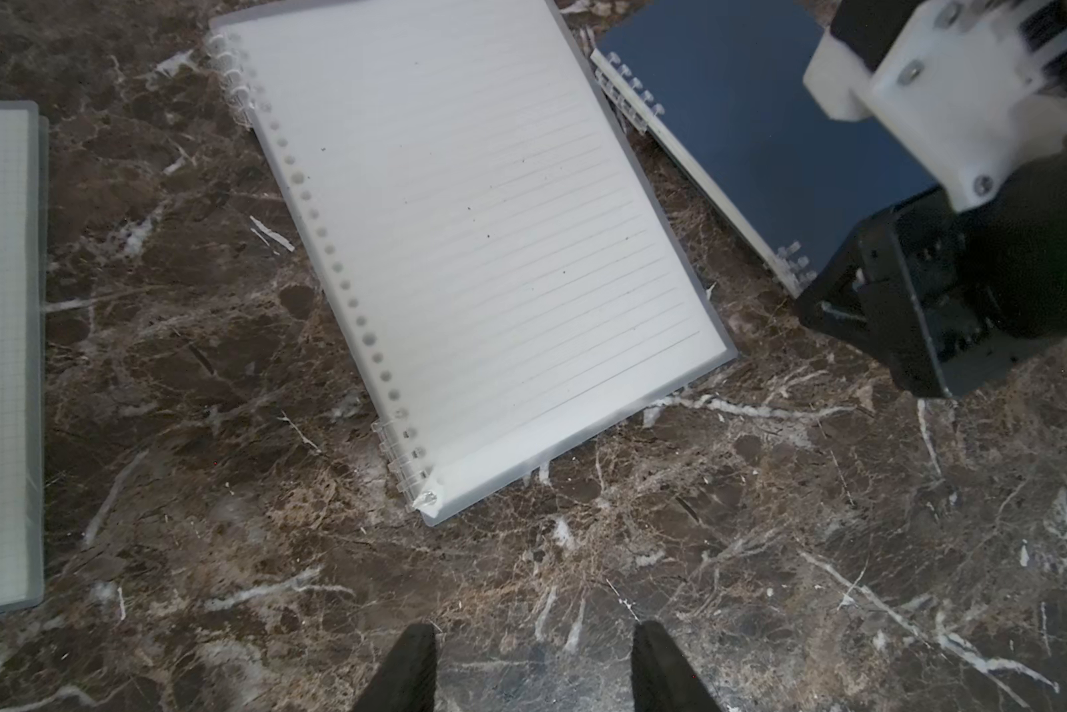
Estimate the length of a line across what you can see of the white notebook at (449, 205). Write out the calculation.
True span ≈ 18.8 cm
Endpoints: (318, 274), (613, 121)
Span in the image = sqrt((613 - 318)^2 + (274 - 121)^2) = 332 px
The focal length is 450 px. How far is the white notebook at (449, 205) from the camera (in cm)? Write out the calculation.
Depth = focal length * true span / span in the image = 450 * 18.8 / 332 = 25.5 cm
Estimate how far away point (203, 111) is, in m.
0.23
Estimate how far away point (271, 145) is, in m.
0.23
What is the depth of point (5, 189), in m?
0.20
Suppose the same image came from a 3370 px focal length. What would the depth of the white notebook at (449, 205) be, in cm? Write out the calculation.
Depth = focal length * true span / span in the image = 3370 * 18.8 / 332 = 190.8 cm
